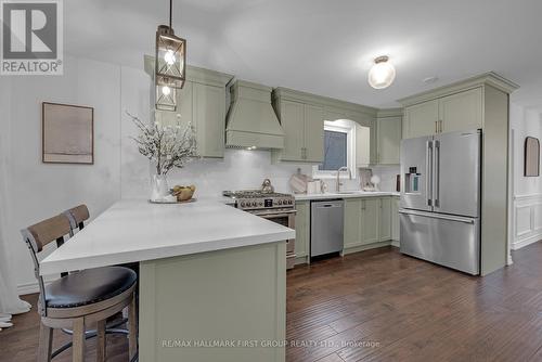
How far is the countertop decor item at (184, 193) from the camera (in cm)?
231.1
